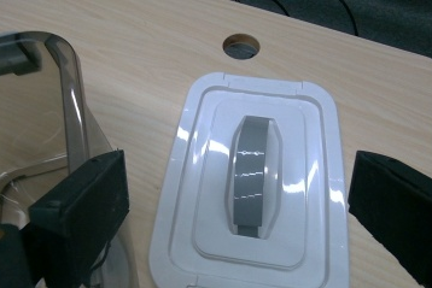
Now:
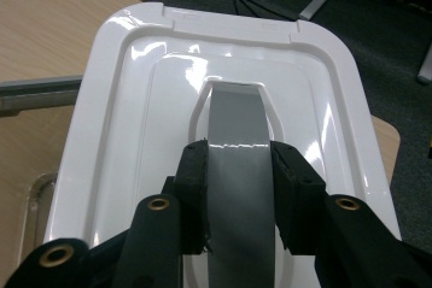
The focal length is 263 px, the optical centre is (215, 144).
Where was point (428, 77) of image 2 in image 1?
out of view
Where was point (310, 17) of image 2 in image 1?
out of view
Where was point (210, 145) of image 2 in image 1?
moved
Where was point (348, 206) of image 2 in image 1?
on the gripper
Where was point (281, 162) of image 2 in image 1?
on the gripper
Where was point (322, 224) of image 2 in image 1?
on the gripper
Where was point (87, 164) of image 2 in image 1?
out of view
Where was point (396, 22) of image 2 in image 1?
out of view
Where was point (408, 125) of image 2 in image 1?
out of view
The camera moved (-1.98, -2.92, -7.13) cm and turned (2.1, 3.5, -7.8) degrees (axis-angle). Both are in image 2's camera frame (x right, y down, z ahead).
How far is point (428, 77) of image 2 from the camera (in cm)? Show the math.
In image 1: out of view, so can't triangulate
Depth ≈ 138.8 cm
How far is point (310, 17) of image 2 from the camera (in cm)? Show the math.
In image 1: out of view, so can't triangulate
Depth ≈ 157.2 cm
